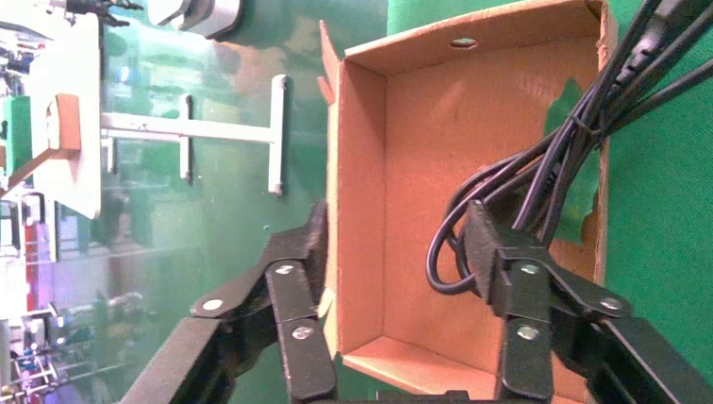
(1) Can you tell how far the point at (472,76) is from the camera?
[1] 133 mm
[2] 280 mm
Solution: 2
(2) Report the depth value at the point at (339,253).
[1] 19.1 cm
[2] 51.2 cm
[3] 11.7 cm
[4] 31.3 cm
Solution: 4
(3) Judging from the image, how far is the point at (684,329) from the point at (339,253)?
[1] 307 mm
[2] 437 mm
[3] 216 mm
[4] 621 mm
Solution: 3
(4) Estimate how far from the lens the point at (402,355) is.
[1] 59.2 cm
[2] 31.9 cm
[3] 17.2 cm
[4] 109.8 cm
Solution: 2
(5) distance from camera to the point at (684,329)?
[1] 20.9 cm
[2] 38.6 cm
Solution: 1
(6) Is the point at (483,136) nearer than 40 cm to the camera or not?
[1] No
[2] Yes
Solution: 2
